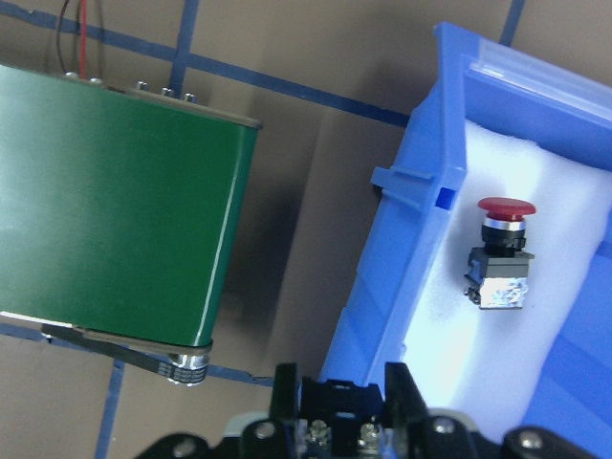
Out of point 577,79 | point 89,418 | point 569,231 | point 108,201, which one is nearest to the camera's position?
point 108,201

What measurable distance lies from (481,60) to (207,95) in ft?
0.64

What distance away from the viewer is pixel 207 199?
0.28 metres

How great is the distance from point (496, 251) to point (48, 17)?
362 mm

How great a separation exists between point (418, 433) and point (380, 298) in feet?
0.52

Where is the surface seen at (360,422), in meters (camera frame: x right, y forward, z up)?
(0.017, 0.144, -0.063)

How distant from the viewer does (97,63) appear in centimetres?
32.4

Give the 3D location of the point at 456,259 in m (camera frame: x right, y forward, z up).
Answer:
(0.116, 0.347, -0.023)

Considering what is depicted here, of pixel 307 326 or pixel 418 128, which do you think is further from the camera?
pixel 307 326

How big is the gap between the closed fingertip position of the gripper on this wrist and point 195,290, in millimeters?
157

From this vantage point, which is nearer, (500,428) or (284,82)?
(284,82)

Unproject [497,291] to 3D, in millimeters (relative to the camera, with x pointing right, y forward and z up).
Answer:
(138, 323, -45)

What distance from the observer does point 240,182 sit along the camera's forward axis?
283 millimetres

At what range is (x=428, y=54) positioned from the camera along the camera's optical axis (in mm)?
342

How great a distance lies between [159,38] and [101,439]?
0.34 metres

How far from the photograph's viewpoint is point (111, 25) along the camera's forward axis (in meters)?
0.32

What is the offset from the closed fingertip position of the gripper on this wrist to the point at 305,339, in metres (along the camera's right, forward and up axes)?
(-0.014, 0.221, -0.037)

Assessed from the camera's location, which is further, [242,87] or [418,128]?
[242,87]

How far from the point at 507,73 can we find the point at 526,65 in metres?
0.02

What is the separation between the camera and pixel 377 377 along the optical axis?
24.1 cm

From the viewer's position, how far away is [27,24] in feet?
1.03

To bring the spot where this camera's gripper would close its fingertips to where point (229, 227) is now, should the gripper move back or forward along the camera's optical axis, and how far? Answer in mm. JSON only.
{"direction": "forward", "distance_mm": 128}

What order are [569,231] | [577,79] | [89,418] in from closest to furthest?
[577,79] → [569,231] → [89,418]

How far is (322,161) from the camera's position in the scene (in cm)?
35.2

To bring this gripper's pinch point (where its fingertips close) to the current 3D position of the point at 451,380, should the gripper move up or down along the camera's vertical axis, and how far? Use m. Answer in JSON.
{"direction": "down", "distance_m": 0.067}

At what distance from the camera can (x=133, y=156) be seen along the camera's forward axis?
271mm

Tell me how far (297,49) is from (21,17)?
198 mm
